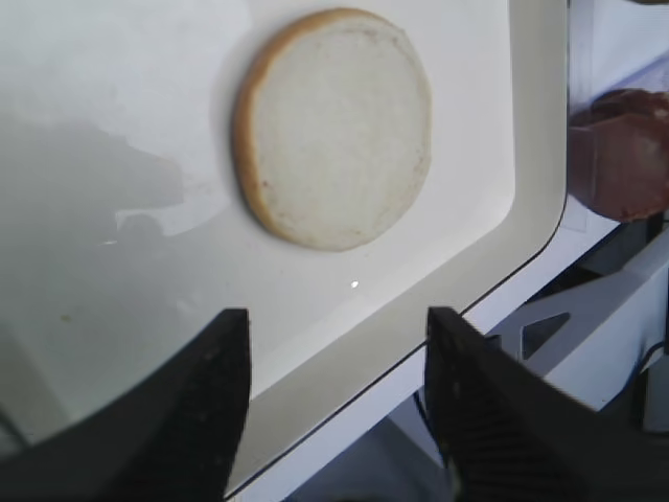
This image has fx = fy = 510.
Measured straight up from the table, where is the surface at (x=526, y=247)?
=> 21 millimetres.
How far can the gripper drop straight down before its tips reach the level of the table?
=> 73 millimetres.
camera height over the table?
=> 154 millimetres.
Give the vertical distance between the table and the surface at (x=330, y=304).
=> 0 millimetres.
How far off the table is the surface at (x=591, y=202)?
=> 31 millimetres.
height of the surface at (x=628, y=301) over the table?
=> 17 millimetres.
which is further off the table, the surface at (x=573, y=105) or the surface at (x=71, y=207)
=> The surface at (x=573, y=105).
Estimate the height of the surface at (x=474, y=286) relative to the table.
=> 20 millimetres.
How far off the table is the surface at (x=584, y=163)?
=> 28 millimetres.
